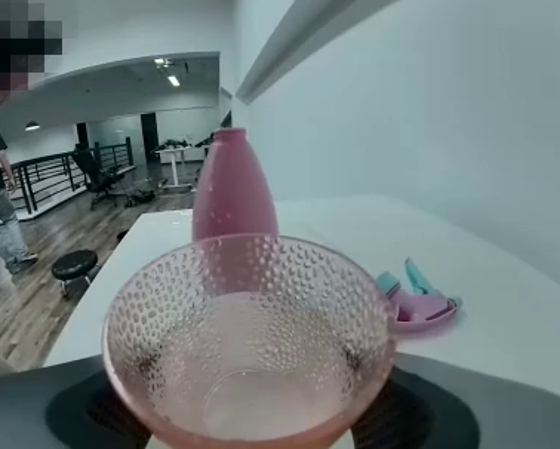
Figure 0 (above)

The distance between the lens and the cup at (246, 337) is 0.091 m.
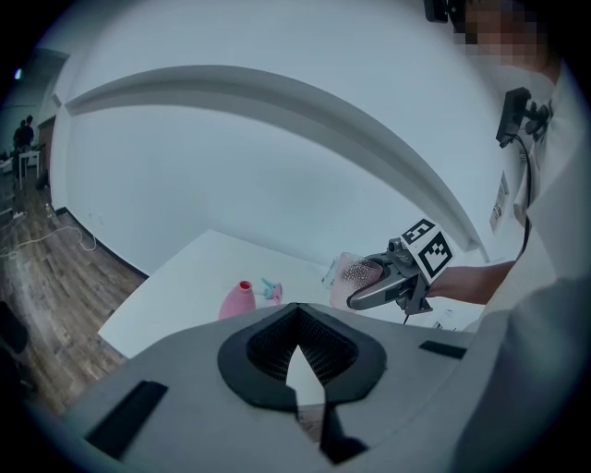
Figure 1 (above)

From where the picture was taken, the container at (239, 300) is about 0.248 m away.
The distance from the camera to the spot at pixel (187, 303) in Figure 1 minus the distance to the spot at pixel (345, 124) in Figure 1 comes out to -0.255 m.
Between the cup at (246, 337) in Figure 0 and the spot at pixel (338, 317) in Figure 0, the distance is 0.041 m.
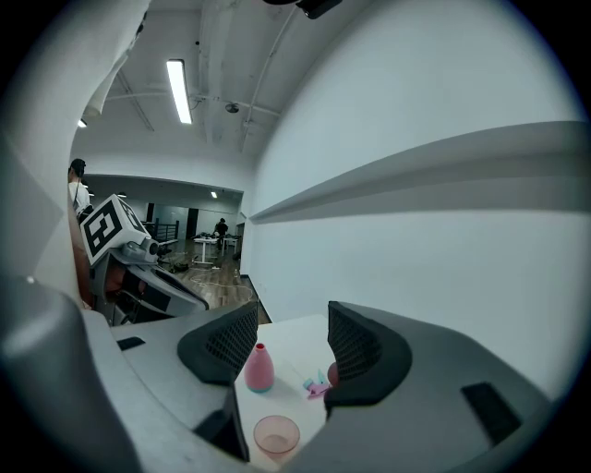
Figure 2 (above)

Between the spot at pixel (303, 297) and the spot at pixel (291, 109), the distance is 2.112 m.
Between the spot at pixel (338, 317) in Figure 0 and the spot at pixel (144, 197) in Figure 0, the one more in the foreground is the spot at pixel (338, 317) in Figure 0.
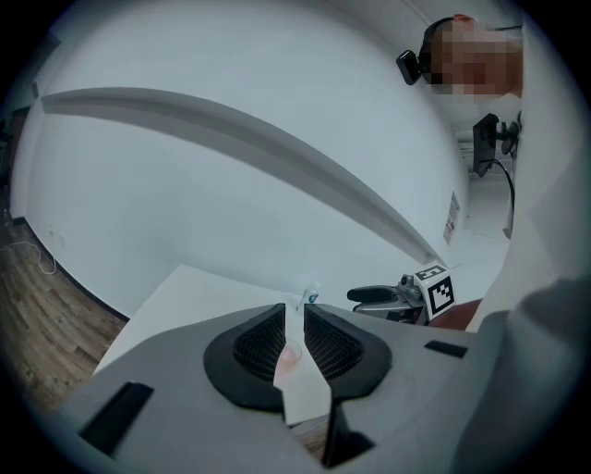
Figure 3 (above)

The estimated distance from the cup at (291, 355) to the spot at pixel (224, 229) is 0.611 m.
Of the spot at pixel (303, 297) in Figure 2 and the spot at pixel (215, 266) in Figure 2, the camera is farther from the spot at pixel (215, 266) in Figure 2.
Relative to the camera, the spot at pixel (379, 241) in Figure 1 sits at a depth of 0.780 m.
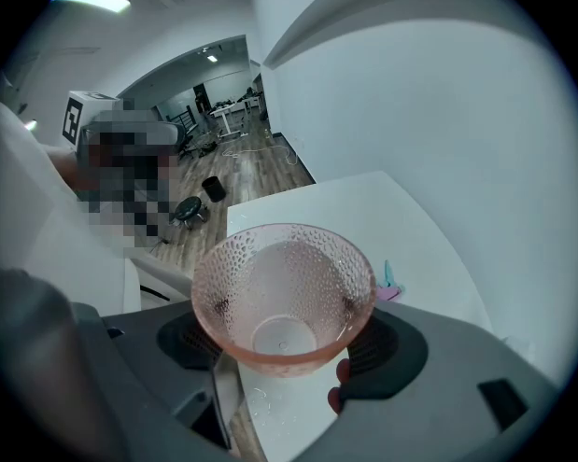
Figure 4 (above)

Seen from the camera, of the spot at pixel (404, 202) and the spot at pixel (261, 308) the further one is the spot at pixel (404, 202).
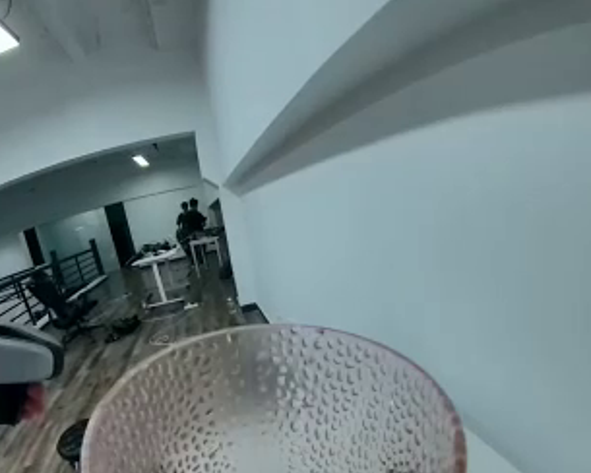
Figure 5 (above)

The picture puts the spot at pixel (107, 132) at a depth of 3.071 m.
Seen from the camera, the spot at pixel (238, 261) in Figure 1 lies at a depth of 0.535 m.
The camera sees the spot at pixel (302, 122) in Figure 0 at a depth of 1.260 m.
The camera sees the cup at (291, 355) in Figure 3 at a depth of 0.294 m.
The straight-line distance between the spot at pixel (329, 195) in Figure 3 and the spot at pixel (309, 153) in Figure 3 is 0.268 m.
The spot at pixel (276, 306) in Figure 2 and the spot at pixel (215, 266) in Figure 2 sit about 3.332 m from each other.
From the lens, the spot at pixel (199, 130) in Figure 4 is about 3.674 m away.
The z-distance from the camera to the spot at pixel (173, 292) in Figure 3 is 0.392 m.
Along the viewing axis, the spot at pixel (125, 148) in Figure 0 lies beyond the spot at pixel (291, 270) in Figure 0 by 4.284 m.
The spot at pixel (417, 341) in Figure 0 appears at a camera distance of 0.162 m.
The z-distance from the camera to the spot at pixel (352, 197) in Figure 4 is 0.427 m.
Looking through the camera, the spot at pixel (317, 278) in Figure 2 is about 0.915 m away.
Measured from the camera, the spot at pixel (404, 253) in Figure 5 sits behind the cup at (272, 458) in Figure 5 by 0.638 m.
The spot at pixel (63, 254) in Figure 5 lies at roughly 5.149 m from the camera.
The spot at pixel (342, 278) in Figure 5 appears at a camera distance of 1.100 m.
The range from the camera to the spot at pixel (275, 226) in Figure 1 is 0.719 m.
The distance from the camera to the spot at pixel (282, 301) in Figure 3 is 0.681 m.
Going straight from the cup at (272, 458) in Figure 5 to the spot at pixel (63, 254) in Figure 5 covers 6.921 m.
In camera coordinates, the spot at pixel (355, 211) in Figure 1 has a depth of 0.709 m.
